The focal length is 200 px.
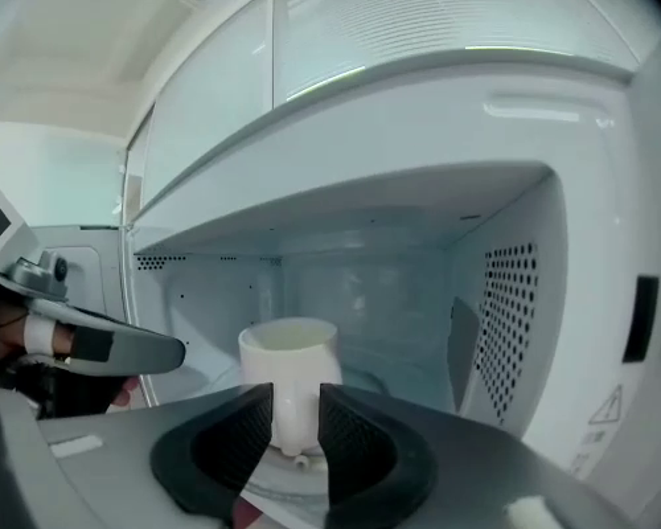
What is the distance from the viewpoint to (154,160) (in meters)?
0.90

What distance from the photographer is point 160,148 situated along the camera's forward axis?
33.91 inches

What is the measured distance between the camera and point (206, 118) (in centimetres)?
63.8

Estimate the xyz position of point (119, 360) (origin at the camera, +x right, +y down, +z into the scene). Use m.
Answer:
(-0.116, 0.050, 0.066)

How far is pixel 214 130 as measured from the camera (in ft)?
1.99

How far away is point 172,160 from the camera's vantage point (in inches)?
30.16

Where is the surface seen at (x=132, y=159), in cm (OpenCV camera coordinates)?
(-205.3, -123.4, 143.4)

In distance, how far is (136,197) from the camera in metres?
1.48

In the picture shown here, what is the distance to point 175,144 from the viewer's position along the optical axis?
0.76 metres

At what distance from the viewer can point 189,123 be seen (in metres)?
0.71
